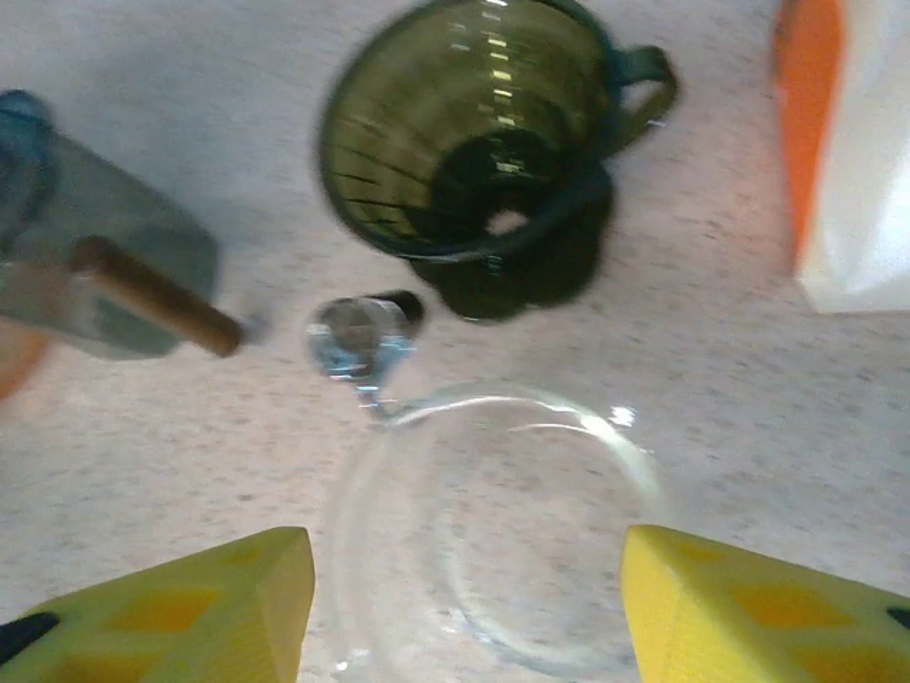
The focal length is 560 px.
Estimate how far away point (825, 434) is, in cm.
19.8
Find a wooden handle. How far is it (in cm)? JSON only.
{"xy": [121, 276], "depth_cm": 20.4}
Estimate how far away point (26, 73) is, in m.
0.408
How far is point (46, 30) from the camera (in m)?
0.416
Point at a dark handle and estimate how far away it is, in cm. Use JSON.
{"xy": [643, 64], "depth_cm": 17.5}
